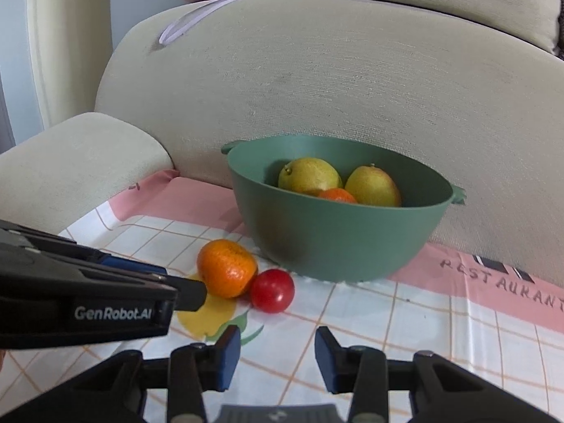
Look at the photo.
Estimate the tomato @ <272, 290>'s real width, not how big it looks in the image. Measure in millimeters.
27 millimeters

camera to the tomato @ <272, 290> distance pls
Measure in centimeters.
18.3 centimeters

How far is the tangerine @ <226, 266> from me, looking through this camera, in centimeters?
18.7 centimeters

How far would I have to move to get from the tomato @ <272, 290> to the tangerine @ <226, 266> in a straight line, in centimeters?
3.1 centimeters

